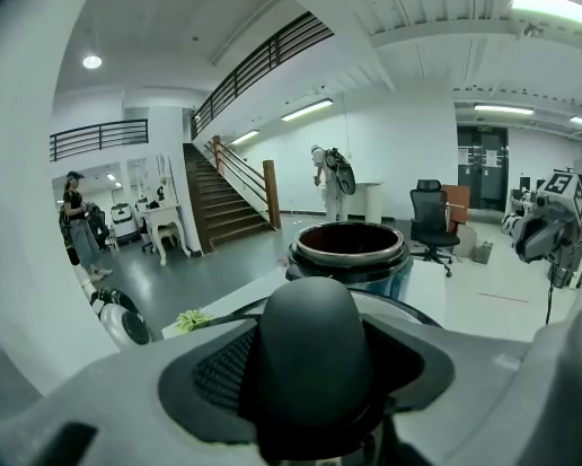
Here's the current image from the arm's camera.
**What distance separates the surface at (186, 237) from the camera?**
The depth is 90.4 in.

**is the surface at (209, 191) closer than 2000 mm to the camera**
No.

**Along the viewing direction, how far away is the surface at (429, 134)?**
The surface at (429, 134) sits about 81.4 in away.

